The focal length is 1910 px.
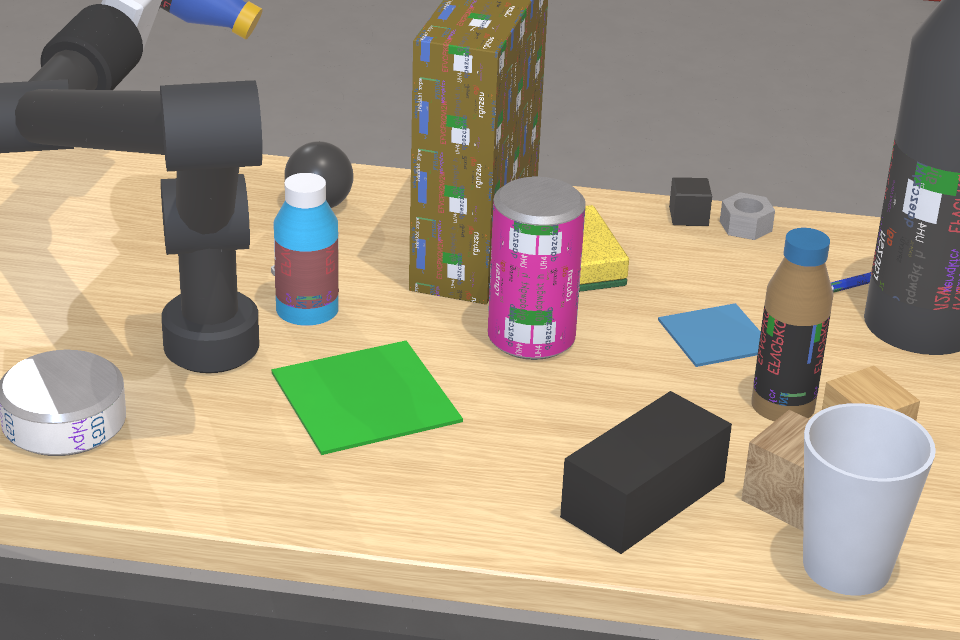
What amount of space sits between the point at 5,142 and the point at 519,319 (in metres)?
0.41

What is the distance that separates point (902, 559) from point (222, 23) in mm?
753

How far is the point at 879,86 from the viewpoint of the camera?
12.329 feet

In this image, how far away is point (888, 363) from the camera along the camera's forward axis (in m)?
1.42

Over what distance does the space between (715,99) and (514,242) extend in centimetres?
239.5

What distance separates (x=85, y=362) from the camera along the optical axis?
1.33m

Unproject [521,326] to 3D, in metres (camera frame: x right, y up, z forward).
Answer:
(0.030, -0.005, 1.392)

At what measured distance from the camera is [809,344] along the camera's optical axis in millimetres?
1320

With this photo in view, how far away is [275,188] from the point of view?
1612 mm

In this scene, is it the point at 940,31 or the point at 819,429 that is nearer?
the point at 819,429

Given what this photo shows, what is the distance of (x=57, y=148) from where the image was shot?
4.740 ft

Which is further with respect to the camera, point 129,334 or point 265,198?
point 265,198

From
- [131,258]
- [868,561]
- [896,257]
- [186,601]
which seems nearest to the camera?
[186,601]

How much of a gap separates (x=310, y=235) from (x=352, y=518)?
0.24m

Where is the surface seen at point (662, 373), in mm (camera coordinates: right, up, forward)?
(134, -39, 1402)

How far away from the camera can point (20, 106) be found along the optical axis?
1.41m

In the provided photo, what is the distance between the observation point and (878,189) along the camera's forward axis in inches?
134.14
